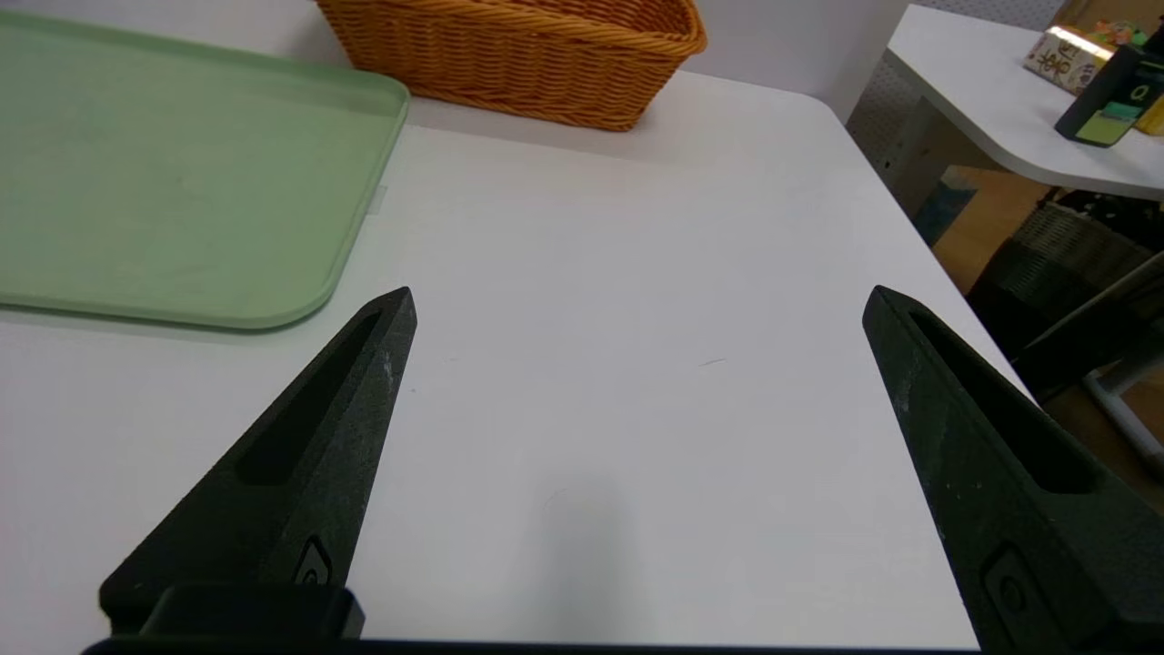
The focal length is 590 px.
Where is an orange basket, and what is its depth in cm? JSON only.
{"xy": [519, 55], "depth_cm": 41.8}
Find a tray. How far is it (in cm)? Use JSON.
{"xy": [165, 172], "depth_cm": 33.6}
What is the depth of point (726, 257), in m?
0.385
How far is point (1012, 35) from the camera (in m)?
1.010
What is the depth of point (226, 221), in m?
0.318
